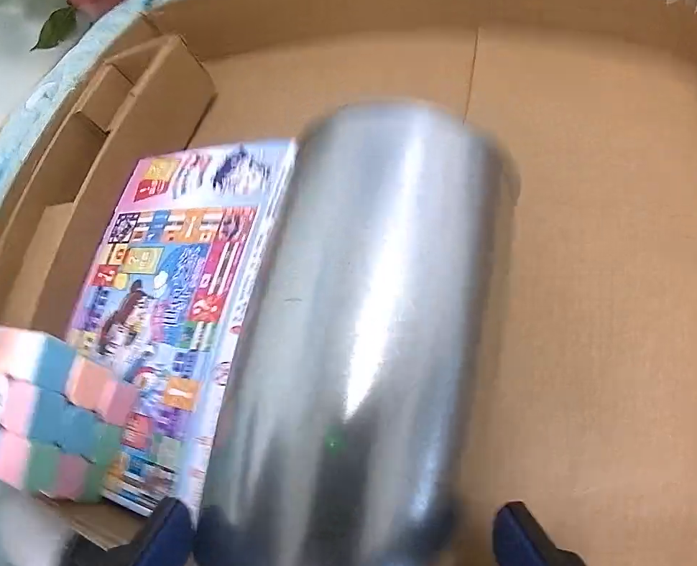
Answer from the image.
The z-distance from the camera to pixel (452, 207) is 116 millimeters.
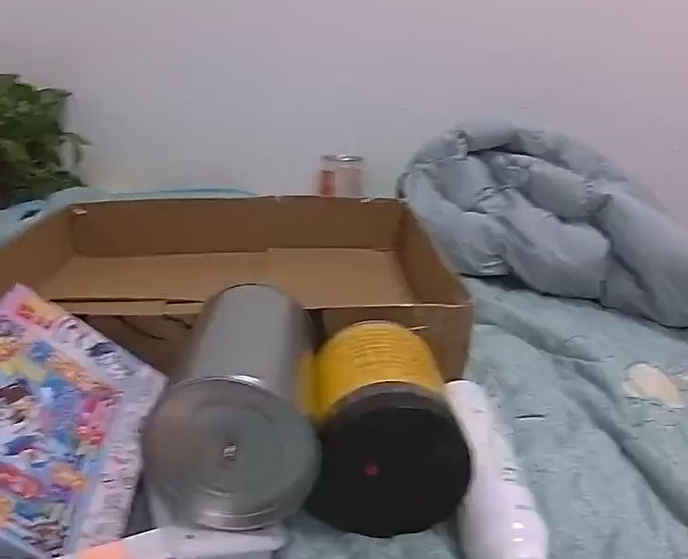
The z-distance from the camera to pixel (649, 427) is 423 millimeters.
